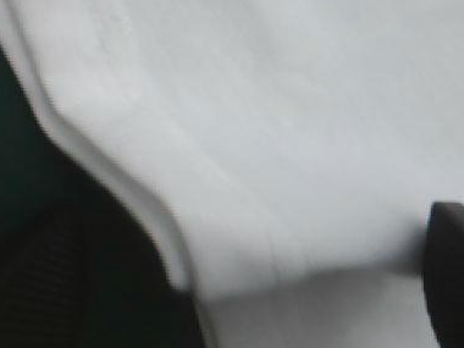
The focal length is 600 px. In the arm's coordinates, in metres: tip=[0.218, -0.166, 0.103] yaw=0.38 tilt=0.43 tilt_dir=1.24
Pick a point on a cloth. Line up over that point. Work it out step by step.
Cloth: at (300, 33)
Spot straight below the gripper: (261, 244)
Offset right in the image ≈ 0.012 m
Offset up in the image ≈ 0.041 m
Image right, in the arm's axes = (cos(yaw), sin(yaw)) = (cos(0.38), sin(0.38)) = (0.929, 0.371)
Image up, in the arm's axes = (-sin(yaw), cos(yaw)) = (-0.371, 0.929)
Move = offset right · image right + offset up · image up = 0.012 · (0.929, 0.371) + 0.041 · (-0.371, 0.929) = (-0.004, 0.043) m
New position = tip + move = (0.218, -0.166) + (-0.004, 0.043) = (0.214, -0.123) m
Distance to move = √((-0.004)² + 0.043²) = 0.043 m
Lined up before moving (within 0.02 m)? 0.043 ≥ 0.02, so no
